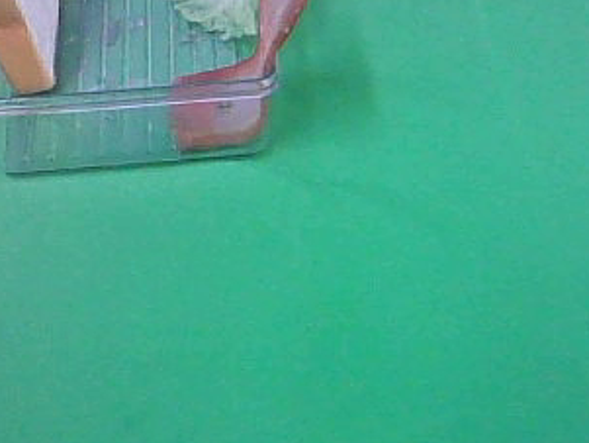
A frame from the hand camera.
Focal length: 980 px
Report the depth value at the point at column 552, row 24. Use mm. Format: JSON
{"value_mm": 492}
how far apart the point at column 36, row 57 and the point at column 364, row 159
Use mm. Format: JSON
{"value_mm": 155}
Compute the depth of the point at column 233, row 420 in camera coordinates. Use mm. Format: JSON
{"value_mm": 364}
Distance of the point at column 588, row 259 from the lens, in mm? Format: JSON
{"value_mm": 404}
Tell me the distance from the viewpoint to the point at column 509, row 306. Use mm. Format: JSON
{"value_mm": 391}
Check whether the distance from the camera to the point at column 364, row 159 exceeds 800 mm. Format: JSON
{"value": false}
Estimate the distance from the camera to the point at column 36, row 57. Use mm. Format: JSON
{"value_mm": 446}
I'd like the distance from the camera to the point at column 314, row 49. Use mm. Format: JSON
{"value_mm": 484}
